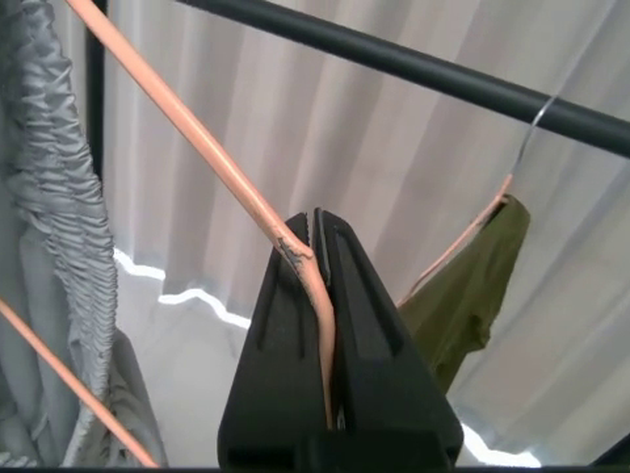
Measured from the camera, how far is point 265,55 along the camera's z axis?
1.067 m

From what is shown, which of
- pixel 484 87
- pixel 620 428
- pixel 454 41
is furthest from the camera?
pixel 620 428

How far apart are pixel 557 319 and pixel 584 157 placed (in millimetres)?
426

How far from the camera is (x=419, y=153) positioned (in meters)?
1.050

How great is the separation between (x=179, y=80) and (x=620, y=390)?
4.751 ft

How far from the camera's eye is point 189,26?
1082mm

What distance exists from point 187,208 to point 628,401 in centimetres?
136.0

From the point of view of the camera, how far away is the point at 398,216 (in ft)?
3.739

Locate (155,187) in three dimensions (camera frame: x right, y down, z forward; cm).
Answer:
(-53.9, -16.6, 136.4)

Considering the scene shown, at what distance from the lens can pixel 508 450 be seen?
1.355 m

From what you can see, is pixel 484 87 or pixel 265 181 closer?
pixel 484 87

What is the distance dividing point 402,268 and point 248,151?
552 mm

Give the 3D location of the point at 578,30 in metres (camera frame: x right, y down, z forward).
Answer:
(0.500, -0.393, 0.840)

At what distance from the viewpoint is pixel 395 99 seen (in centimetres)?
101.4

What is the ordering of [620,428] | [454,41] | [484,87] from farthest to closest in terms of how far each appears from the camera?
[620,428]
[454,41]
[484,87]

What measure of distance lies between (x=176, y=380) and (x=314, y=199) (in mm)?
716

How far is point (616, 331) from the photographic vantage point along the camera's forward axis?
109.0 centimetres

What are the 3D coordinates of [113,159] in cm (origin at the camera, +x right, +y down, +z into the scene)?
(-69.2, -26.3, 137.0)

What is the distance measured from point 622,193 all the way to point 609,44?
313 millimetres

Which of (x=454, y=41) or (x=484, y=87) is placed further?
(x=454, y=41)

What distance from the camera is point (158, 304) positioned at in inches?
59.17

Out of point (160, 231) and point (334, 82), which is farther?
point (160, 231)

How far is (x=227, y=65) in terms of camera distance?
110.8cm
